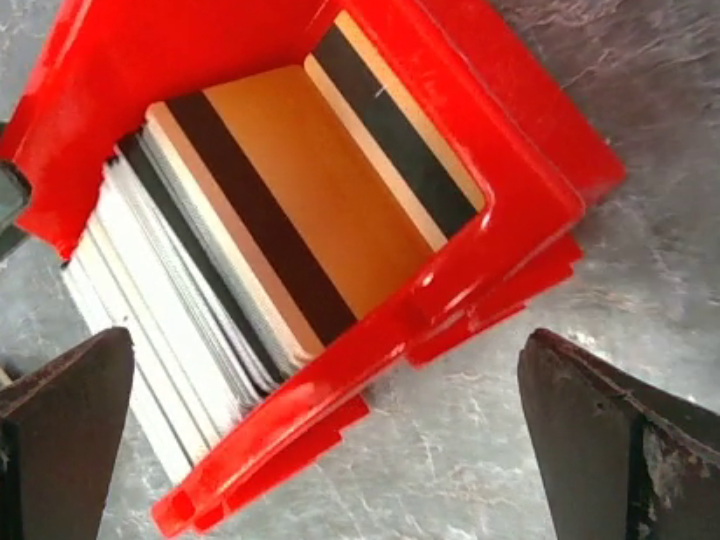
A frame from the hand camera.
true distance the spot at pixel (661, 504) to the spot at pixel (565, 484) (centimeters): 4
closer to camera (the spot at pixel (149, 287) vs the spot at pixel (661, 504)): spot at pixel (661, 504)
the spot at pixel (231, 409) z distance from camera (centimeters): 19
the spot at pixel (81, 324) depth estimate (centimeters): 33
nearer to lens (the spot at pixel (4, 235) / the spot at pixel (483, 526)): spot at pixel (483, 526)
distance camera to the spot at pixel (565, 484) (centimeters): 12
